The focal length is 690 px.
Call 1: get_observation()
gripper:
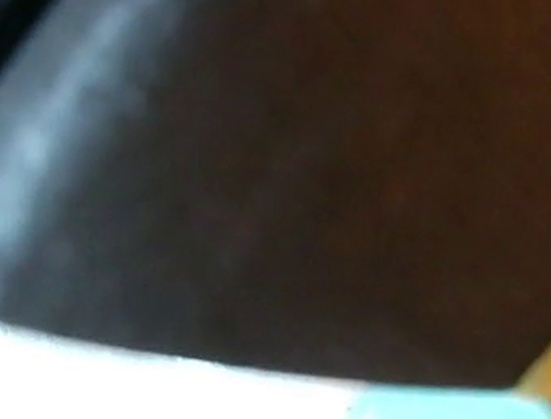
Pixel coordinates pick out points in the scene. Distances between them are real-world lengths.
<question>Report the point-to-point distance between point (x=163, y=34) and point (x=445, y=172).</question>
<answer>1.6 centimeters</answer>
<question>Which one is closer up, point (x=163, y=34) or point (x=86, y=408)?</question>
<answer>Point (x=163, y=34)</answer>
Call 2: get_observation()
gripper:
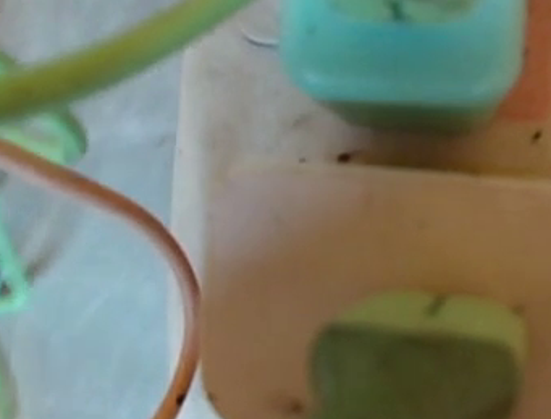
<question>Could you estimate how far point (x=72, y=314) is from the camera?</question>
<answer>17.3 centimeters</answer>
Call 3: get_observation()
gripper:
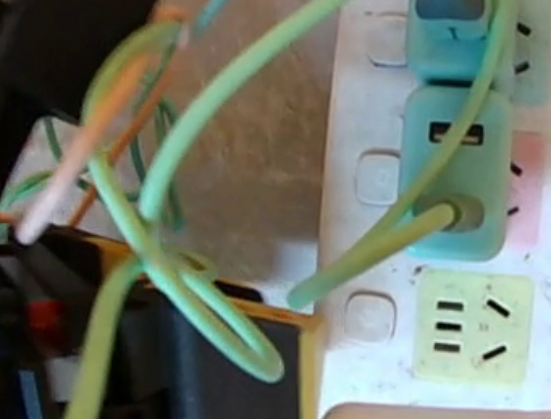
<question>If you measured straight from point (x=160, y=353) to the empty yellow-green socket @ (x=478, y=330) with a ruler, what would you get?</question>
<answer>9.8 centimeters</answer>
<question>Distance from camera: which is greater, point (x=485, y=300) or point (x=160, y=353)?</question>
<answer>Point (x=485, y=300)</answer>
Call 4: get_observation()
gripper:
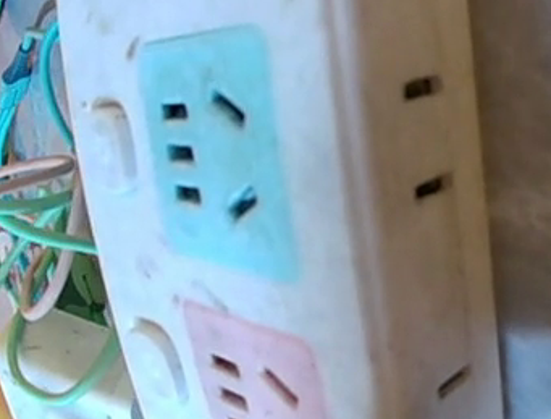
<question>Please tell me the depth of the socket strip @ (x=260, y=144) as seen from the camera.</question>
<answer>8.9 centimeters</answer>
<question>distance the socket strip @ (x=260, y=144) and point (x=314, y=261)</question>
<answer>1.6 centimeters</answer>
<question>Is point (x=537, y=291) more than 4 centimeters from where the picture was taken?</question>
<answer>Yes</answer>
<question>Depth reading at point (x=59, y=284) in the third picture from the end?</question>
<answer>17.3 centimeters</answer>
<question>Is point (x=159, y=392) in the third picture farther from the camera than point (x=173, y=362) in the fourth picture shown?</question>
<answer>Yes</answer>
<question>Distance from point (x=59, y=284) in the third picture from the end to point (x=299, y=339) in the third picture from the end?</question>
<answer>12.4 centimeters</answer>
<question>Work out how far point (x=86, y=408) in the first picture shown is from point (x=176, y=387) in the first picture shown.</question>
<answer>2.9 centimeters</answer>
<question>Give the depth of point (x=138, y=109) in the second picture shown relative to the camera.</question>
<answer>16.1 centimeters</answer>
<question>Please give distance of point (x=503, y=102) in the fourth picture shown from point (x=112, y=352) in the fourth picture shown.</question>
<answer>15.5 centimeters</answer>
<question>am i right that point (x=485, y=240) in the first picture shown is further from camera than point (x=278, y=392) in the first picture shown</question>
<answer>No</answer>
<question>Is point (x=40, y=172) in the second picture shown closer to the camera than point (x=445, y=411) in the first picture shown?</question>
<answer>No</answer>
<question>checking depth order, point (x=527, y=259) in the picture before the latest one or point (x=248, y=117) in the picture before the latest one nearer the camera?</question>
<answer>Point (x=527, y=259) in the picture before the latest one</answer>
